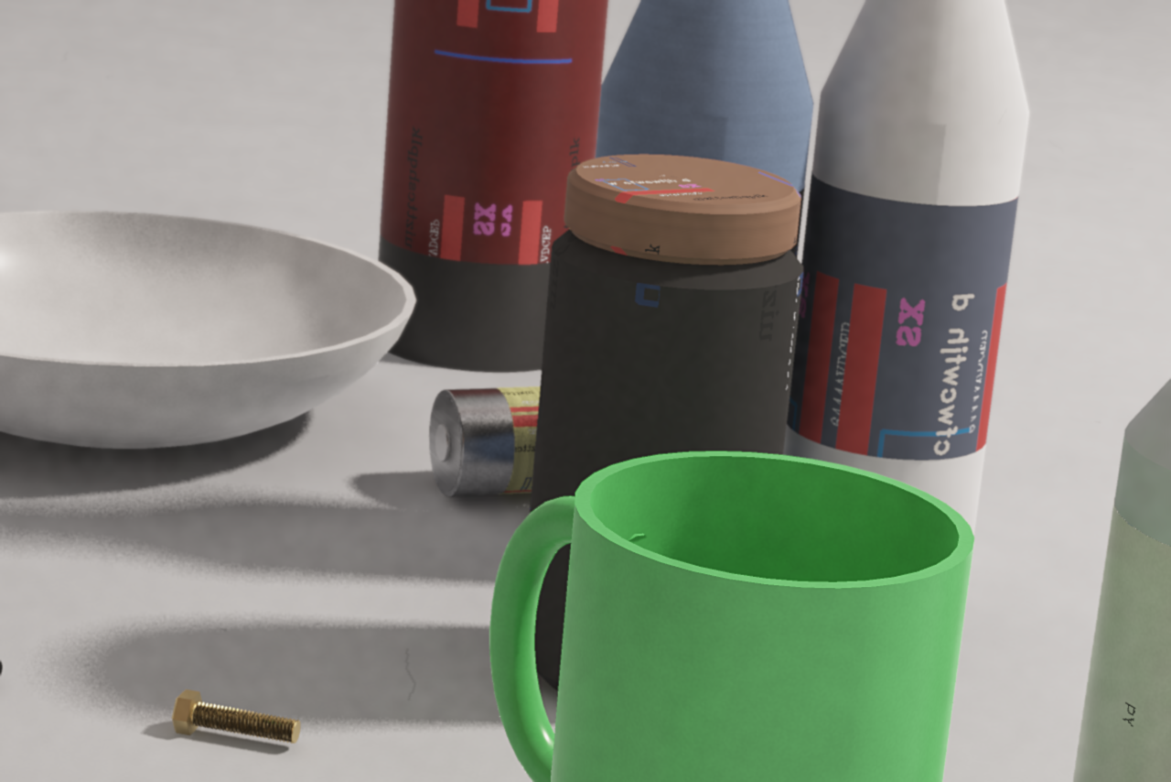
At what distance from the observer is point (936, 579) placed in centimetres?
51.4

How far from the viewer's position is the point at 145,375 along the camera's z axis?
31.52 inches

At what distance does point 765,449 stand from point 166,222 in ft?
1.18

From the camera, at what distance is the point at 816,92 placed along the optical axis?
5.163 ft

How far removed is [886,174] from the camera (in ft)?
2.50

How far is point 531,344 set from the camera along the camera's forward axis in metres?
0.98

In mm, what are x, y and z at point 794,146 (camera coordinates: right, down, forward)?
(58, -68, 755)

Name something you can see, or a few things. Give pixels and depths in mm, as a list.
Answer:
- bowl (177, 317): 960 mm

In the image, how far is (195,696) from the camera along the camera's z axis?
2.159ft

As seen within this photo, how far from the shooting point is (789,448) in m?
0.81

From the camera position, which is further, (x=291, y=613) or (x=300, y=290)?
(x=300, y=290)

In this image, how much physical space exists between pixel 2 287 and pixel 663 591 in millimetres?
497

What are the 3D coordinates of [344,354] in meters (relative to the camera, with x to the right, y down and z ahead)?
(-0.074, -0.011, 0.838)

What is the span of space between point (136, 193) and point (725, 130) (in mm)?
509

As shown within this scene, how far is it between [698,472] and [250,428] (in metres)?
0.30

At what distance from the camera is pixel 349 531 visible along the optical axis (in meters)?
0.81

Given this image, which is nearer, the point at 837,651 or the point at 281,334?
the point at 837,651

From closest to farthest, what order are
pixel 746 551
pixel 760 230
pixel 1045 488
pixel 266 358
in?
pixel 746 551
pixel 760 230
pixel 266 358
pixel 1045 488
